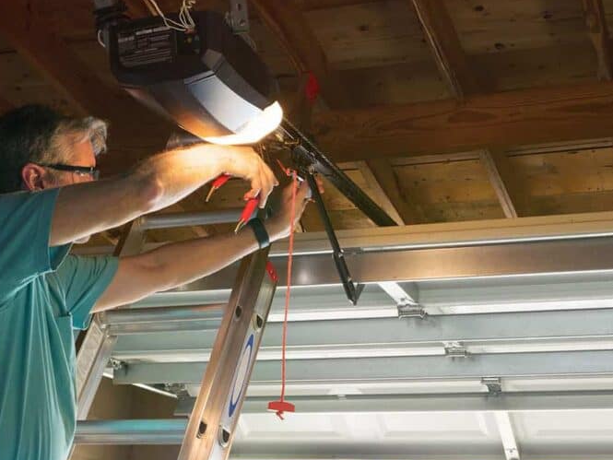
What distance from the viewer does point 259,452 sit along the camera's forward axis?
184 inches

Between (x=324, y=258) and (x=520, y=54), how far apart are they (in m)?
0.96

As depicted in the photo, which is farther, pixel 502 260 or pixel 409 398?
pixel 409 398

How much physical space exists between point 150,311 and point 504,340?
1256 mm

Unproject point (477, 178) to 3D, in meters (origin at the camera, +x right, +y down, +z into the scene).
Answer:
(0.70, -0.21, 3.83)

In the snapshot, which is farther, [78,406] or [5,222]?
[78,406]

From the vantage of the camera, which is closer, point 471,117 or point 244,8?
point 244,8

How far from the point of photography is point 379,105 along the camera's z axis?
3.17m

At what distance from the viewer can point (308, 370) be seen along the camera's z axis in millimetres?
3836

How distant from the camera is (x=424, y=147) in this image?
2871 millimetres

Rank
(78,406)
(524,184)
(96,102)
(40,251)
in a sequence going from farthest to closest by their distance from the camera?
(524,184) > (96,102) > (78,406) > (40,251)

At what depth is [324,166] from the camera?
2338 millimetres

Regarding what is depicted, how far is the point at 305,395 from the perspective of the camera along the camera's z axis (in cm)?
421

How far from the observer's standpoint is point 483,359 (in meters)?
3.54

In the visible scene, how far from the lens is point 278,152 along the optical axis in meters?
2.91

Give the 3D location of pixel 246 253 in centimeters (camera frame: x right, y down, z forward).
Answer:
(-15, 6, 231)

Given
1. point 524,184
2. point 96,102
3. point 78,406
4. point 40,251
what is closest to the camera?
point 40,251

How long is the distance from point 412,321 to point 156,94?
182 centimetres

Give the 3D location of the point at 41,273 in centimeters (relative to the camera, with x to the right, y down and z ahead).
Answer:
(-48, 8, 171)

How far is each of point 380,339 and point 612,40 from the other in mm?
1283

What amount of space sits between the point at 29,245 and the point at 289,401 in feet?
8.88

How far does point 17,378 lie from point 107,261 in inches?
20.8

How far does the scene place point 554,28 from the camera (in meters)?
2.95
